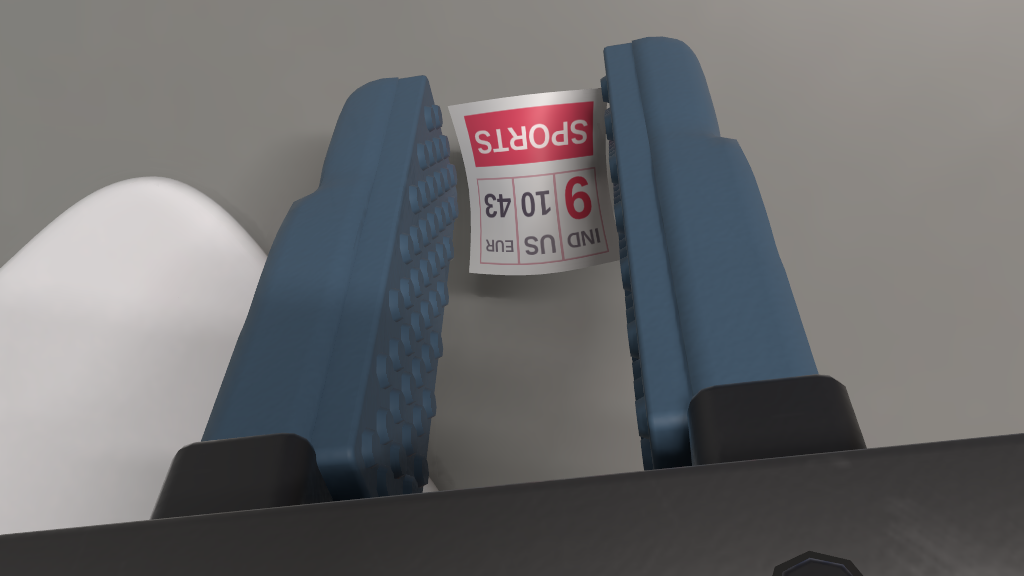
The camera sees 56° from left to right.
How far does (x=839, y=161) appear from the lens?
140 mm

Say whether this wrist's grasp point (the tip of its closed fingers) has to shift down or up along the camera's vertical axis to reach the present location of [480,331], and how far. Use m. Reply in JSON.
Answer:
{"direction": "down", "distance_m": 0.027}

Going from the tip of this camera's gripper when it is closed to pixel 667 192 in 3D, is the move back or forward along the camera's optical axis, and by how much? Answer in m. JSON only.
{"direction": "back", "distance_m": 0.034}

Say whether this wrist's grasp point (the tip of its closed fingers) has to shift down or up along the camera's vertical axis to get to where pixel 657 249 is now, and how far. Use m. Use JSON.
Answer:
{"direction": "down", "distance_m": 0.017}

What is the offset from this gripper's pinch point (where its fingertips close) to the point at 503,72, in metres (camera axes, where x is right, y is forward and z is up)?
(-0.003, 0.022, 0.011)

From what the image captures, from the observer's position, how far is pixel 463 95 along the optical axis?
0.143 m

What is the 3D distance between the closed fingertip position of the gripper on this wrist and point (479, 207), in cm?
1.3

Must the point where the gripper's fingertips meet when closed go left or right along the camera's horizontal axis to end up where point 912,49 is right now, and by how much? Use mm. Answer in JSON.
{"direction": "right", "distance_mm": 54}

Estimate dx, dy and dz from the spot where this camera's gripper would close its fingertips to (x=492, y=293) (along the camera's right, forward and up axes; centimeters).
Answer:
(-0.5, 3.0, -2.1)

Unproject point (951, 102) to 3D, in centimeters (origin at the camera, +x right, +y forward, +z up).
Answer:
(6.2, 13.7, 2.6)

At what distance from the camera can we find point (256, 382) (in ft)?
0.247

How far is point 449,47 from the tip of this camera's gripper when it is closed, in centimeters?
2.9

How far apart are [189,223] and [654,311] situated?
0.304 feet

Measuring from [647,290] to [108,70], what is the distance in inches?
4.17

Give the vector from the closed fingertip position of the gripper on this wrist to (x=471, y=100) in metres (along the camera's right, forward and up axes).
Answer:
(-0.008, 0.023, 0.007)

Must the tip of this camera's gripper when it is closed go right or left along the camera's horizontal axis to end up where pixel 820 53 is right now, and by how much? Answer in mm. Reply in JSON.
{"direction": "right", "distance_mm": 42}

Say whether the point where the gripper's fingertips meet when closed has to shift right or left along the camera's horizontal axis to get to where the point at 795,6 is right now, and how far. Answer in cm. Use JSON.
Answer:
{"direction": "right", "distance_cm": 3.8}

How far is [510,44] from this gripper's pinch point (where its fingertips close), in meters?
0.026

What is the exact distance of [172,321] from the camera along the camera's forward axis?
0.149 metres

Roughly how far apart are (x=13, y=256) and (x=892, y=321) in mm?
135
